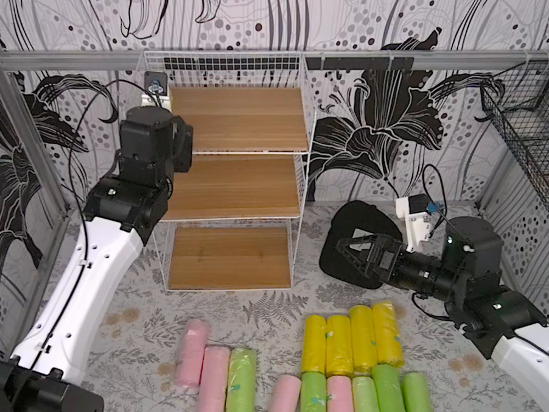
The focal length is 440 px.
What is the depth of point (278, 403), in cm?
85.8
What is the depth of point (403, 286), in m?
0.67
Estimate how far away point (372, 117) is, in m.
1.08
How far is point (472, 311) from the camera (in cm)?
55.9
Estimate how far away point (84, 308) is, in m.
0.47
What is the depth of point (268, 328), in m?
0.99
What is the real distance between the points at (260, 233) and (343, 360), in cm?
42.6
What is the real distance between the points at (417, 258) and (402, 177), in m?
0.62
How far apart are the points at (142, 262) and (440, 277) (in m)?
0.72
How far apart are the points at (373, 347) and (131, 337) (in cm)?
52.3
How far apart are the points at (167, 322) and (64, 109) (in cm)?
55.5
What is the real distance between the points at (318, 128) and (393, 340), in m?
0.53
